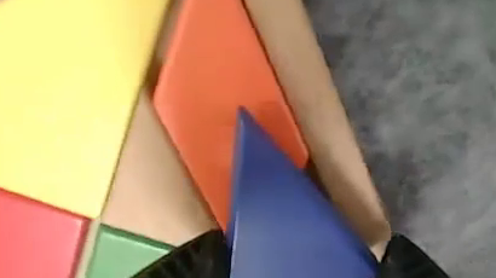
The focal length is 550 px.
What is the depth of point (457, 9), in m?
0.12
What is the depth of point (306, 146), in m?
0.13
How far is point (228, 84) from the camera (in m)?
0.12
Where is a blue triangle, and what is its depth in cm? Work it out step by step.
Position in the image: (299, 262)
Edges: (229, 244), (373, 258)
Size in pixels = √((373 - 229)² + (258 - 244)²) = 145 px
Real size ≈ 3.3 cm
Distance from the camera = focal length · real size / size in pixels = 550 · 3.3 / 145 = 12.5 cm
